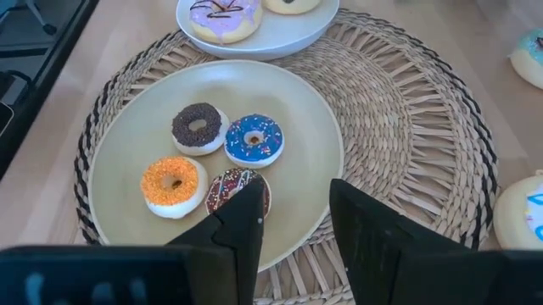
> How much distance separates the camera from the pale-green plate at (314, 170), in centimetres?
Approx. 22.0cm
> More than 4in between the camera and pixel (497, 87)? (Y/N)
Y
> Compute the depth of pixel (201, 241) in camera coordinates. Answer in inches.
Approx. 2.3in
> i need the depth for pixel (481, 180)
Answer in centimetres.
Approx. 21.6cm
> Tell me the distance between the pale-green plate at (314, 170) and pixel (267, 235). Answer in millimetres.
Approx. 62mm
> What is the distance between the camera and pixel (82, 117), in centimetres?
Approx. 28.7cm
